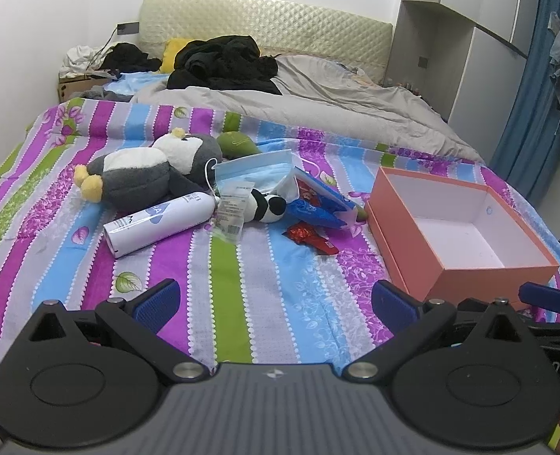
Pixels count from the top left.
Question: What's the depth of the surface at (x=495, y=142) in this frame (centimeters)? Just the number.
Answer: 203.4

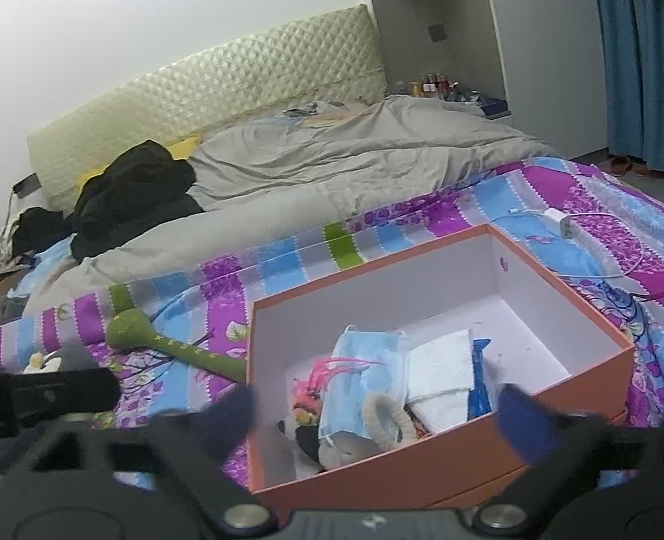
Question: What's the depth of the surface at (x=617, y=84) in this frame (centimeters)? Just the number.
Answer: 186.3

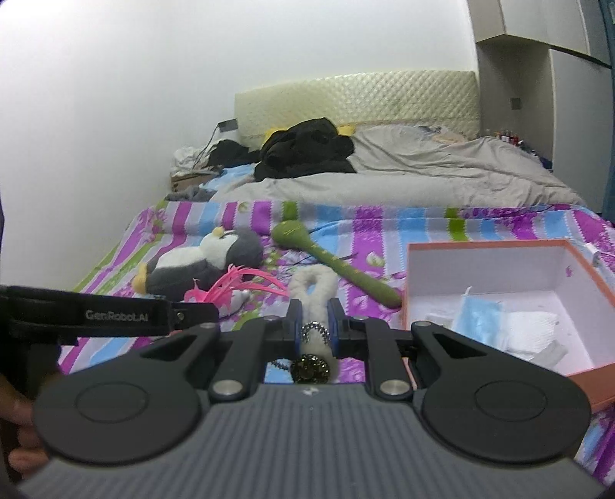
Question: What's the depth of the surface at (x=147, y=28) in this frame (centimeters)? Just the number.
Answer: 134.7

